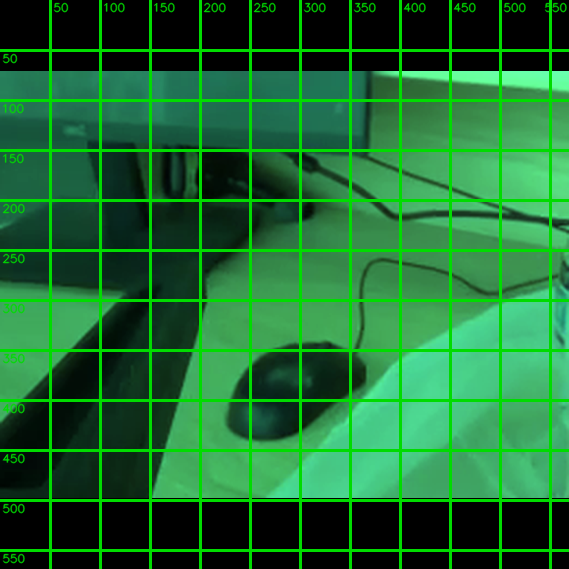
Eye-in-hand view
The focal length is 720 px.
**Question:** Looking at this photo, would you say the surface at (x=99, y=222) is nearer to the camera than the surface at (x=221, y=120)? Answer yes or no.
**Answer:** no

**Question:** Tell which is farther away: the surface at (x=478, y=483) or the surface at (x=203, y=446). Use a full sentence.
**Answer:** Of the surface at (x=478, y=483) and the surface at (x=203, y=446), the more remote from the camera is the surface at (x=203, y=446).

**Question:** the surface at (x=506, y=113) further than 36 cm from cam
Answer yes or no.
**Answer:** yes

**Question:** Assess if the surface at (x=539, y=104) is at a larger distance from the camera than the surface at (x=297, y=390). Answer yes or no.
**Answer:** yes

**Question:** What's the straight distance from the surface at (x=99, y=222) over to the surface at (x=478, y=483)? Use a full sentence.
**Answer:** Between the surface at (x=99, y=222) and the surface at (x=478, y=483), the distance is 49.1 cm.

